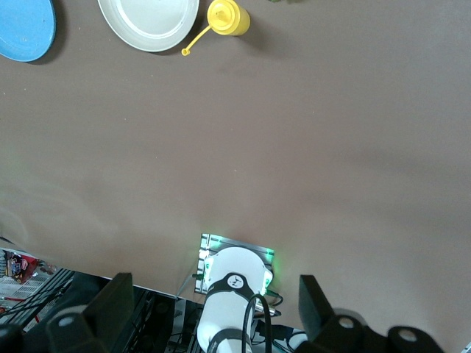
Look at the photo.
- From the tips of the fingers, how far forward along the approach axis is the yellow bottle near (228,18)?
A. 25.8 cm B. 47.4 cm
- A
